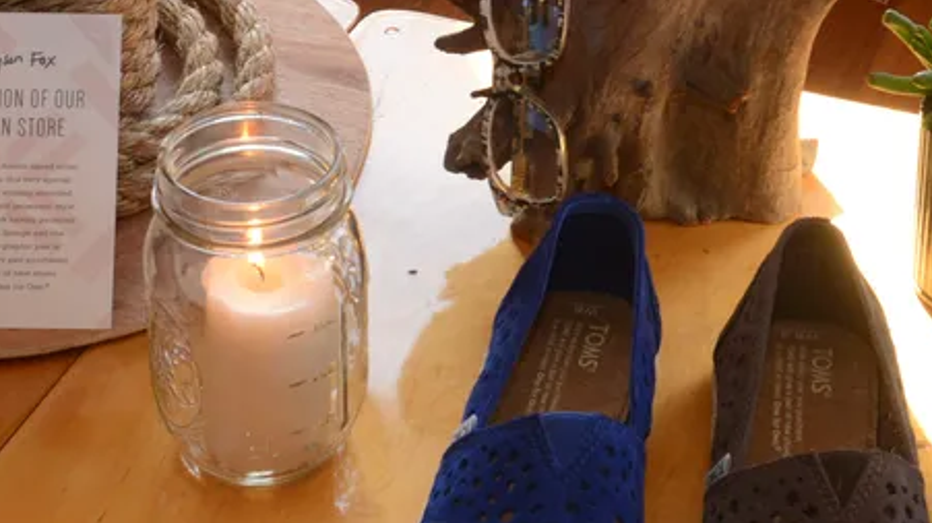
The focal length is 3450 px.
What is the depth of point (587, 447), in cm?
118.7
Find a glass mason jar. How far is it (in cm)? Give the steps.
Pixel: (255, 292)
Edge pixels: (249, 104), (265, 482)
Span in the image = √((265 - 249)² + (482 - 104)²) = 378 px
Physical span ≈ 13.6 cm
Distance = focal length × physical span / span in the image = 3450 × 13.6 / 378 = 124.1 cm
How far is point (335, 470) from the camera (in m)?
1.279
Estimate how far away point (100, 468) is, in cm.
128.4
